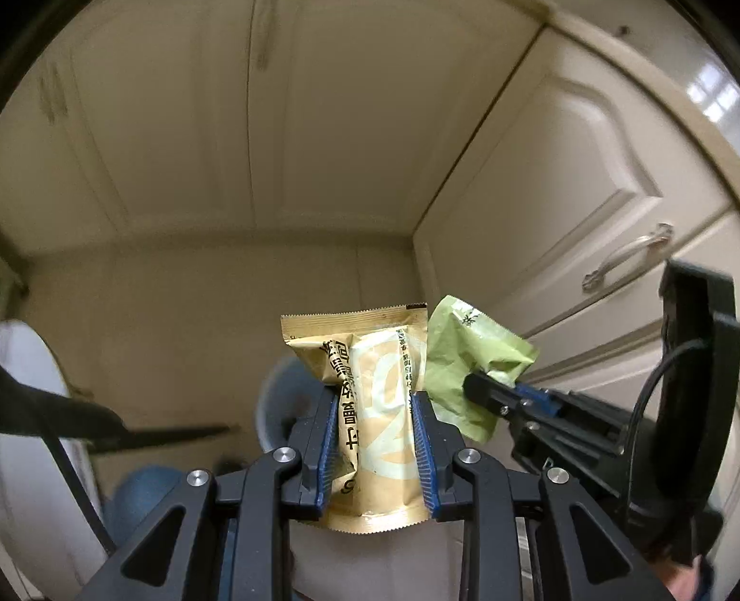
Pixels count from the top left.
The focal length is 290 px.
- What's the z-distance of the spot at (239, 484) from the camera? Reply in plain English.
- About 2.7 inches from the camera.
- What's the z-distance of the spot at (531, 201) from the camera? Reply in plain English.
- About 19.5 inches from the camera.
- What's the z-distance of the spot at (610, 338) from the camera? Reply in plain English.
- About 13.0 inches from the camera.
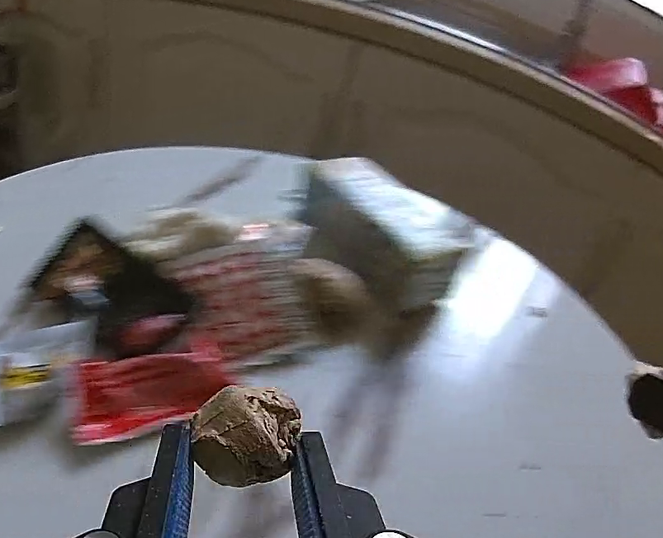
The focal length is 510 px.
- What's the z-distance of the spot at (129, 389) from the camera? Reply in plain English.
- About 10.1 inches from the camera.
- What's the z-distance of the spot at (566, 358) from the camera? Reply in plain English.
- About 15.3 inches from the camera.
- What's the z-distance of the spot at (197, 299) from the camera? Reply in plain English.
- About 12.0 inches from the camera.
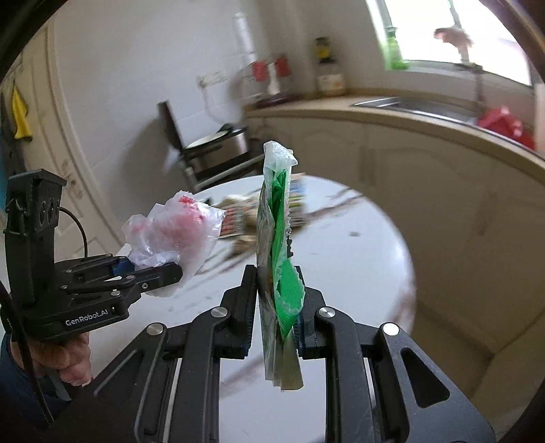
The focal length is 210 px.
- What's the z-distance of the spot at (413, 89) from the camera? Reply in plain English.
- About 30.6 inches from the camera.
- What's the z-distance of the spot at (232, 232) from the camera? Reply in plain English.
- About 14.5 inches from the camera.
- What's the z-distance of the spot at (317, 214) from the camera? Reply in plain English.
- About 14.0 inches from the camera.
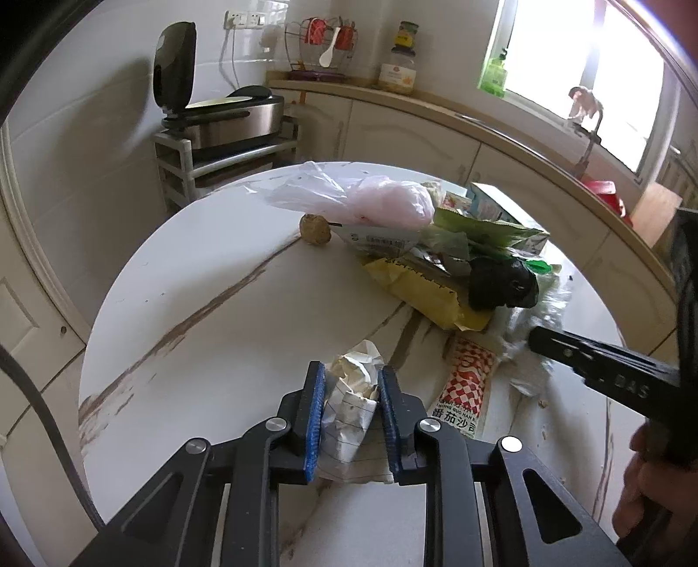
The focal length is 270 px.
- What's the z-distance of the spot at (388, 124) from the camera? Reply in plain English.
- About 30.9 inches from the camera.
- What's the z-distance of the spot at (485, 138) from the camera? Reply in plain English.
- About 25.1 inches from the camera.
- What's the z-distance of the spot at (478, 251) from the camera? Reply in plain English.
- About 9.6 inches from the camera.
